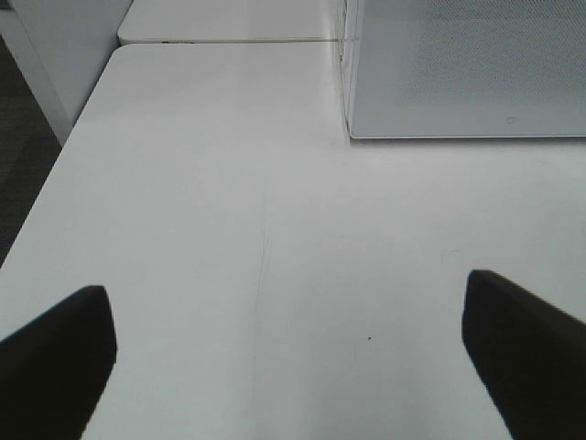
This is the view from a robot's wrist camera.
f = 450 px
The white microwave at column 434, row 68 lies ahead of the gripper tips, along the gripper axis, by 37.2 centimeters.
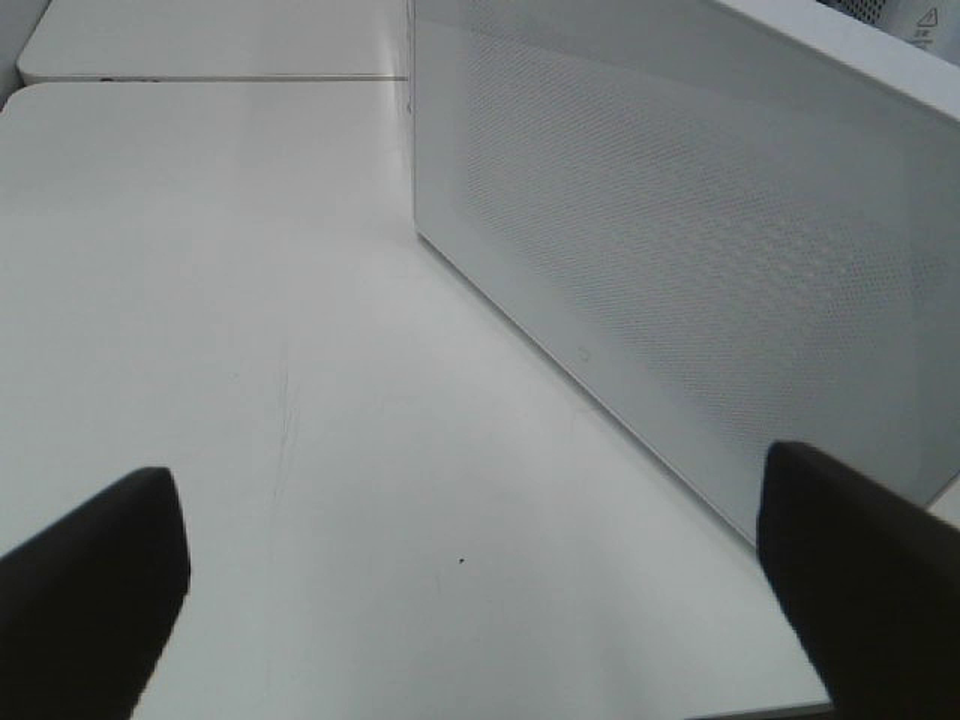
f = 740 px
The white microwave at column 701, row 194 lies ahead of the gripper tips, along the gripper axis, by 21.1 centimeters.
